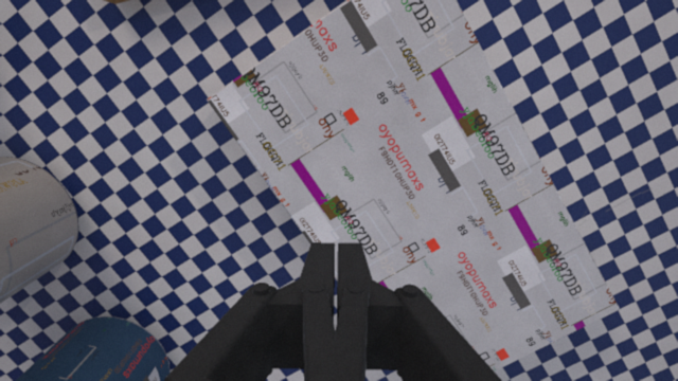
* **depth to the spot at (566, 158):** 0.238m
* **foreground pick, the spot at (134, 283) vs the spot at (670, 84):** The spot at (670, 84)
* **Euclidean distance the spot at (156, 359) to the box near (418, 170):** 0.203m
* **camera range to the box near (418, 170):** 0.206m
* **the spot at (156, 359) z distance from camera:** 0.263m
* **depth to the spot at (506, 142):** 0.202m
